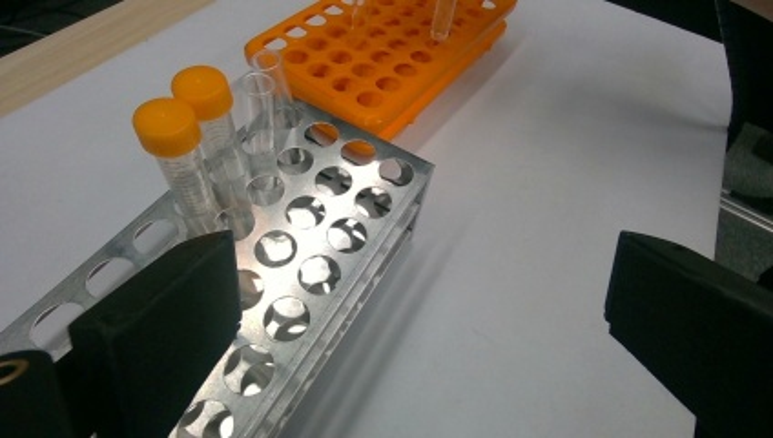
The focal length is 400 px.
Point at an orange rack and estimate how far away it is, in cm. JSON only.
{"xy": [369, 68], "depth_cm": 29.6}
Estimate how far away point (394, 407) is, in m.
0.216
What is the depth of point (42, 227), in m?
0.249
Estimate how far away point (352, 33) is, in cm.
31.3
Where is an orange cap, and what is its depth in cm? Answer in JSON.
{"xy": [164, 123], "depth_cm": 14.0}
